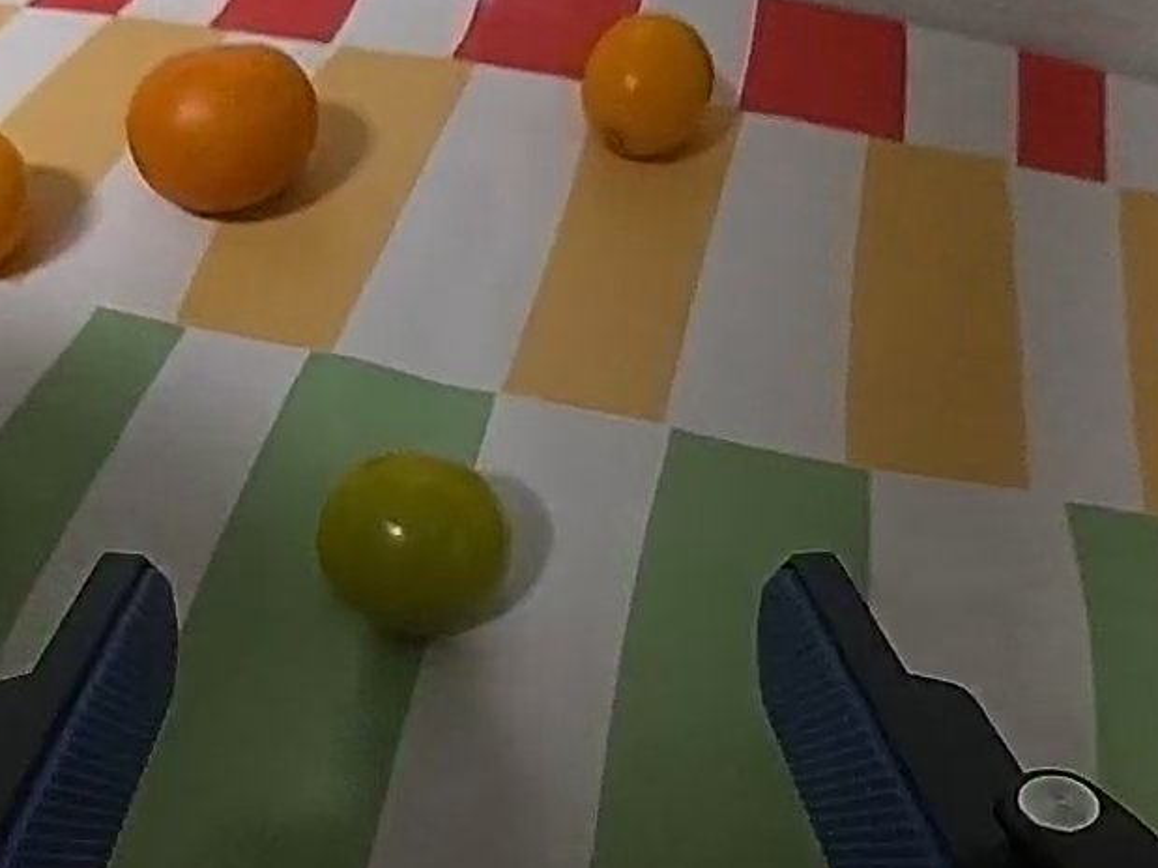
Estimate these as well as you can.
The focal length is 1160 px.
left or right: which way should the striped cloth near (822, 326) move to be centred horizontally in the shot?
Left.

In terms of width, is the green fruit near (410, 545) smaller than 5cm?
Yes.

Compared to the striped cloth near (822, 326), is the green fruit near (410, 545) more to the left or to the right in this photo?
Left.

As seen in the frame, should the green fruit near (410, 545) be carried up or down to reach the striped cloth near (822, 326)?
Up.

